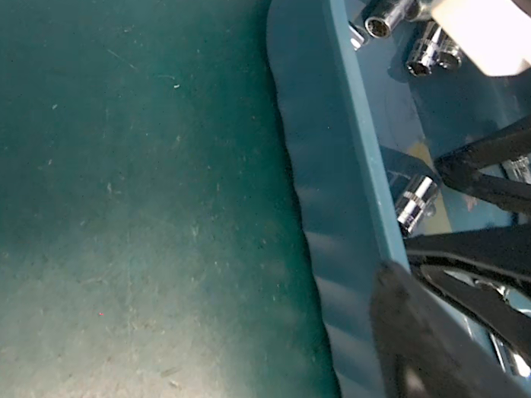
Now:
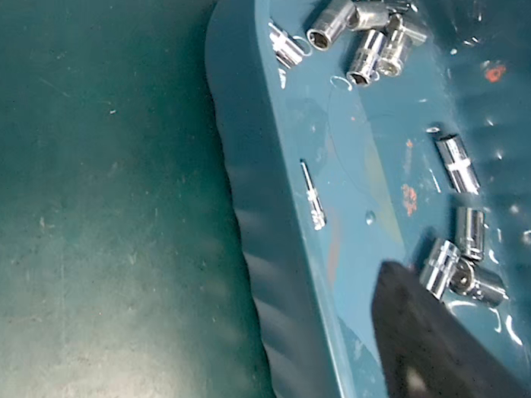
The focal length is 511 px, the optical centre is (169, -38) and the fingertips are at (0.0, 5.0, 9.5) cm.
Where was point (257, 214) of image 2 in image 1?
[322, 189]
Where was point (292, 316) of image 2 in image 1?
[360, 290]
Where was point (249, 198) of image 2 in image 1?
[313, 174]
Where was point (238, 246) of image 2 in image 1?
[298, 225]
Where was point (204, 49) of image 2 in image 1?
[265, 31]
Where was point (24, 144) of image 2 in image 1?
[93, 111]
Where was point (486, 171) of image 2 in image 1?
out of view
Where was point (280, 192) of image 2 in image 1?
[350, 164]
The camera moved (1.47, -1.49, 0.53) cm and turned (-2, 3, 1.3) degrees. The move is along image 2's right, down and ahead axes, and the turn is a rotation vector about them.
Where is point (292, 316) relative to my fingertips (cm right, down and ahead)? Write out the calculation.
Match in image 1: (360, 290)
Lens distortion: small
Corrected for the turn = (360, 290) rotated by (2, -3, -1.3) degrees = (333, 256)
Shift in y = 256 - 316 = -60 px
Pixels from centre = 256 - (-38) = 294 px
Depth = (focal length * move down - pixels from centre * move ahead) / shift = (511 * (-1.49) - 294 * 0.53) / (-60) = (-761.39 - 155.82) / (-60) = -917.21 / (-60) = 15.3 cm
Right of the camera ~ 3.7 cm
Down from the camera ~ 9.9 cm
From the fingertips = (right, down, depth) - fingertips = (3.7, 9.9, 15.3) - (0.0, 5.0, 9.5) = (3.7, 4.9, 5.8) cm
Between the fingers? no
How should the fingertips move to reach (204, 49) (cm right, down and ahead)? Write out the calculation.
Match in image 1: (265, 31)
Lens distortion: small
Corrected for the turn = (265, 31) rotated by (2, -3, -1.3) degrees = (239, 11)
Shift in y = 11 - 49 = -38 px
Pixels from centre = 11 - (-38) = 49 px
Depth = (focal length * move down - pixels from centre * move ahead) / shift = (511 * (-1.49) - 49 * 0.53) / (-38) = (-761.39 - 25.97) / (-38) = -787.36 / (-38) = 20.7 cm
Right of the camera ~ 1.4 cm
Down from the camera ~ 3.3 cm
From the fingertips = (right, down, depth) - fingertips = (1.4, 3.3, 20.7) - (0.0, 5.0, 9.5) = (1.4, -1.7, 11.2) cm
Between the fingers? no
